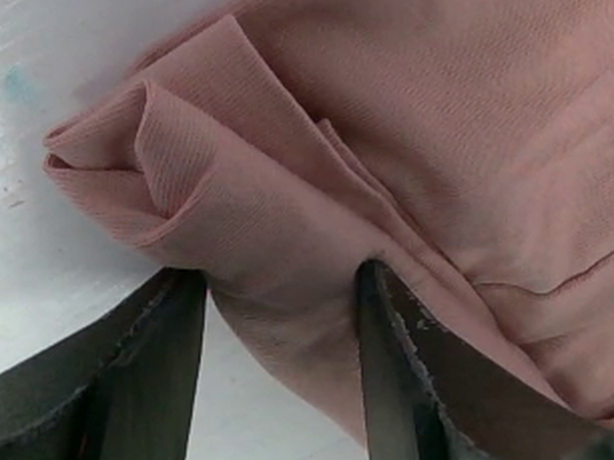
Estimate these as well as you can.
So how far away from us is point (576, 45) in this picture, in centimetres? 13.8
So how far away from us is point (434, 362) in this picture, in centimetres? 9.5
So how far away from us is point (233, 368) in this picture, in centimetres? 17.4
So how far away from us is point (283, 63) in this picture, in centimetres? 12.9
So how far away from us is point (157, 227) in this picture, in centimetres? 13.2
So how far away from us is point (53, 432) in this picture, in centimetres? 7.0
